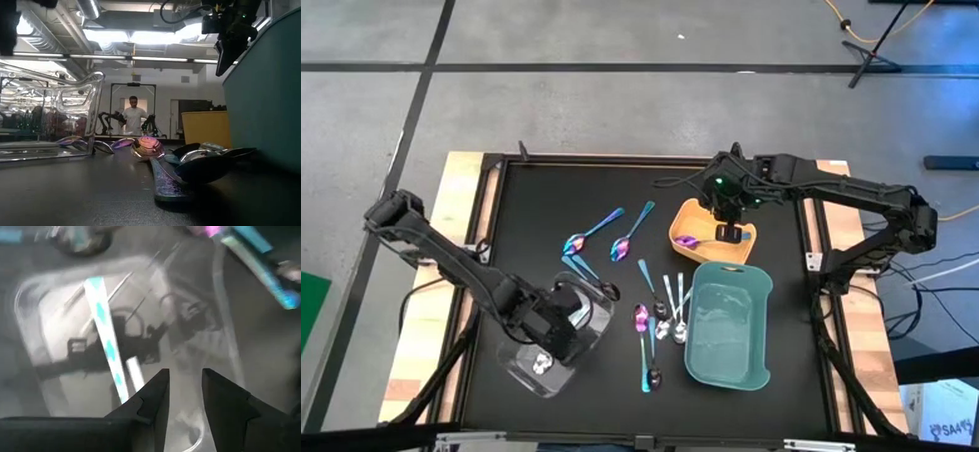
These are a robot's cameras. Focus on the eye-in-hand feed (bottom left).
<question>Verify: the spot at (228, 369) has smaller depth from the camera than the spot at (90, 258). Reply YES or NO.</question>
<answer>NO.</answer>
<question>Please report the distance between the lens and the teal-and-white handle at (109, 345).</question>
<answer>Looks like 20.9 centimeters.</answer>
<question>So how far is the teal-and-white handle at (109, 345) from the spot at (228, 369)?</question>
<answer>It comes to 14.3 centimeters.</answer>
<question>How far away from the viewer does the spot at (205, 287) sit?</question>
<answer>Looks like 22.8 centimeters.</answer>
